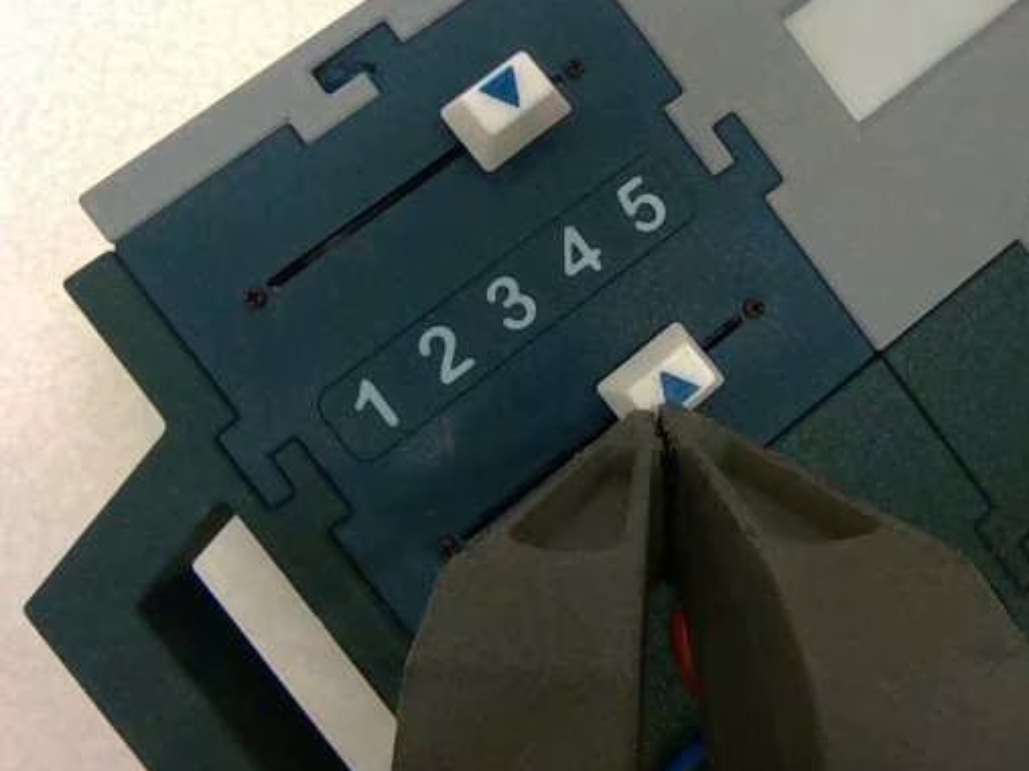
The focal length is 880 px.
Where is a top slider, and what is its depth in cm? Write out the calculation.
Position in the image: (506, 112)
Edge pixels: (462, 143), (549, 77)
Size in pixels = sqrt((549 - 462)**2 + (143 - 77)**2) = 109 px
Real size ~ 1.9 cm
Distance from the camera = focal length * real size / size in pixels = 880 * 1.9 / 109 = 15.3 cm
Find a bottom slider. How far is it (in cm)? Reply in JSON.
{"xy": [664, 374], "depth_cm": 15.6}
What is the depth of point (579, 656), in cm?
7.1
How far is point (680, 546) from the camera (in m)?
0.123
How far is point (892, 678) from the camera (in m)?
0.070
